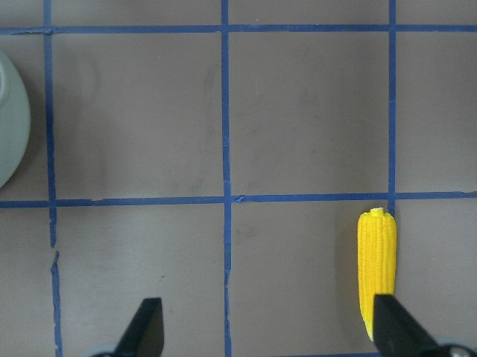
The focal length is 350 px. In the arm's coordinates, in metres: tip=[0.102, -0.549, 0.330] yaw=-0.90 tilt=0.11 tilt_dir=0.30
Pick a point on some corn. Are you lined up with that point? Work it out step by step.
Corn: at (376, 224)
Spot straight below the gripper: (241, 220)
Error right in the image: about 0.177 m
Error up in the image: about -0.006 m
Image right, in the arm's axes = (cos(yaw), sin(yaw)) = (cos(-0.90), sin(-0.90)) = (0.622, -0.783)
Image up, in the arm's axes = (-sin(yaw), cos(yaw)) = (0.783, 0.622)
Move = error right * image right + error up * image up = 0.177 * (0.622, -0.783) + (-0.006) * (0.783, 0.622) = (0.105, -0.142) m
New position = tip + move = (0.102, -0.549) + (0.105, -0.142) = (0.207, -0.691) m
Distance to move = sqrt(0.105^2 + (-0.142)^2) = 0.177 m
Lined up (within 0.02 m)? 0.177 >= 0.02, so no
